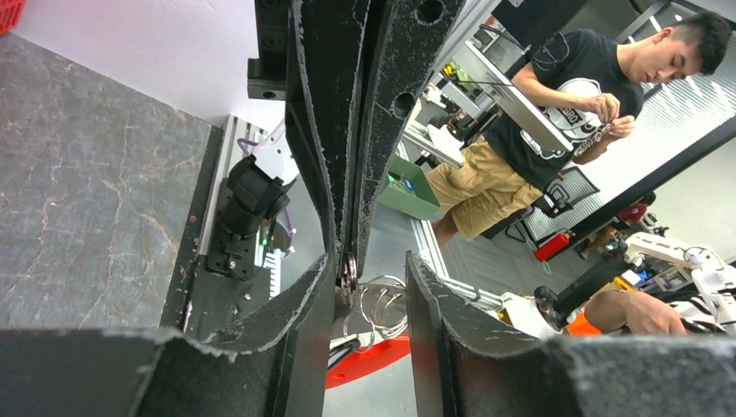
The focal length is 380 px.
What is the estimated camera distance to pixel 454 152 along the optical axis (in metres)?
1.503

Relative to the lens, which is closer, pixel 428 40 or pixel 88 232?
pixel 428 40

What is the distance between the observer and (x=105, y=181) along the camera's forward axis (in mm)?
523

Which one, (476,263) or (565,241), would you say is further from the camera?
(565,241)

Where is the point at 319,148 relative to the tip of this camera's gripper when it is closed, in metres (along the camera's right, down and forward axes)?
(-0.018, -0.041, -0.013)

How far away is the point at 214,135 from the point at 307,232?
26.5cm

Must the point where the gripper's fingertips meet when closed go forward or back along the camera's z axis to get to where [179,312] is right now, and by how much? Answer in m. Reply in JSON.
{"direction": "forward", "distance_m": 0.324}

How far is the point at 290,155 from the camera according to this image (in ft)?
1.704

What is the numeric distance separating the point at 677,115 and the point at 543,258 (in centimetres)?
188.4

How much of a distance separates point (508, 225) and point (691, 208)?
176.6cm

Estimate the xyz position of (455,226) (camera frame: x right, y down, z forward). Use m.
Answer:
(0.410, 0.086, 1.898)

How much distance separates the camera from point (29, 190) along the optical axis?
1.481 feet

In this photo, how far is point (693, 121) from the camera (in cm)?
352.0

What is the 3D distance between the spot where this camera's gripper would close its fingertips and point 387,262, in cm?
68.0

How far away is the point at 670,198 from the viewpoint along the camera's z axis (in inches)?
144.84

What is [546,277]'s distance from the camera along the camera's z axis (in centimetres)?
371.9

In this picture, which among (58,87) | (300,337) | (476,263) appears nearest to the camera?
(300,337)

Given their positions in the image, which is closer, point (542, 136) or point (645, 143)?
point (542, 136)

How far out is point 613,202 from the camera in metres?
3.781

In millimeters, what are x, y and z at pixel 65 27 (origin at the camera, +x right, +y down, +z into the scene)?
(-509, -301, 613)

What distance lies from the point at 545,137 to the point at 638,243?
351 millimetres

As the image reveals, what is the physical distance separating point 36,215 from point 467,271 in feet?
8.444

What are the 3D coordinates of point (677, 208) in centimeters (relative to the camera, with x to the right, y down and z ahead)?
(296.6, -0.4, 362.5)

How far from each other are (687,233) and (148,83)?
4.460 metres

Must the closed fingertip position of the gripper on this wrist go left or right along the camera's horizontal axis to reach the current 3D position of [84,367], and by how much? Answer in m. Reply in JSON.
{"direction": "left", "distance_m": 0.023}

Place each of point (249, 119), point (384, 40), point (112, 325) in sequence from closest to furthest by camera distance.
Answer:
point (384, 40) → point (112, 325) → point (249, 119)

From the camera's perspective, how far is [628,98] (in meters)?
1.374
